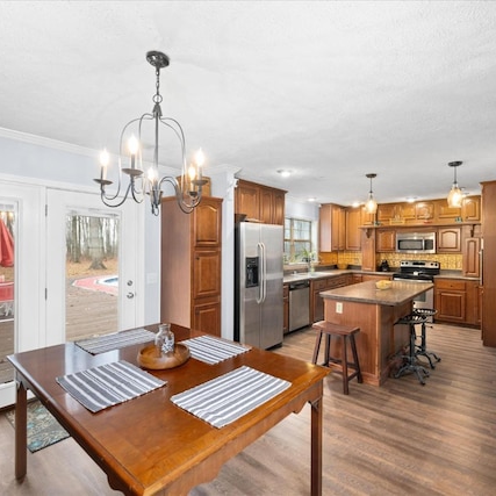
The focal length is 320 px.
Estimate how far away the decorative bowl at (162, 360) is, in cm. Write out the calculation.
Opposite edges: (136, 358), (190, 355)
True size ≈ 28.0 cm
Size in the image = √((190 − 136)² + (358 − 355)²) = 54 px
Distance from the camera = focal length × true size / size in the image = 320 × 28.0 / 54 = 165.9 cm
